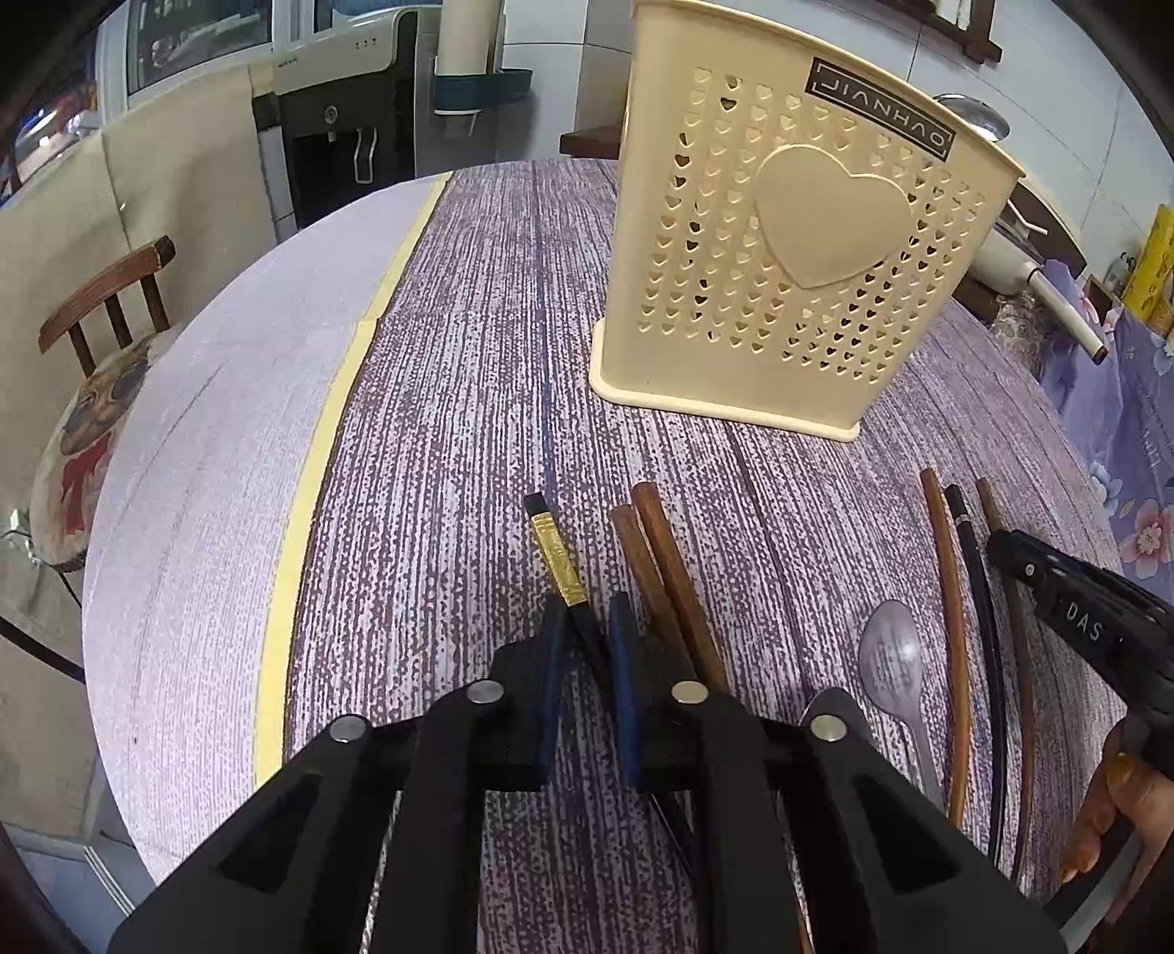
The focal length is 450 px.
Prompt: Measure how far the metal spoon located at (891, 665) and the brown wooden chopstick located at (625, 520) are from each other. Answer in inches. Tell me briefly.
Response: Around 4.1in.

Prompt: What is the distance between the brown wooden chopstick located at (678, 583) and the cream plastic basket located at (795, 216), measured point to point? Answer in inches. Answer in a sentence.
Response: The distance is about 4.8in.

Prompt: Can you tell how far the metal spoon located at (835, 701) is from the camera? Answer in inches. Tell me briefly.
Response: Maybe 4.0in.

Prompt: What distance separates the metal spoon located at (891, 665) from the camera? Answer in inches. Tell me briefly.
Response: Around 4.5in.

